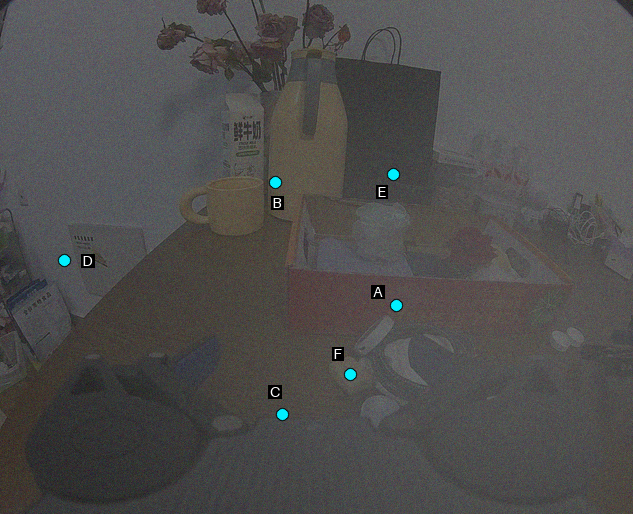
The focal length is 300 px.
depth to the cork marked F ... 21.6 cm
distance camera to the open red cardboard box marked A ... 25.1 cm
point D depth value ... 97.4 cm
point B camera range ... 50.8 cm
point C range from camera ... 19.5 cm
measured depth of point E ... 60.2 cm
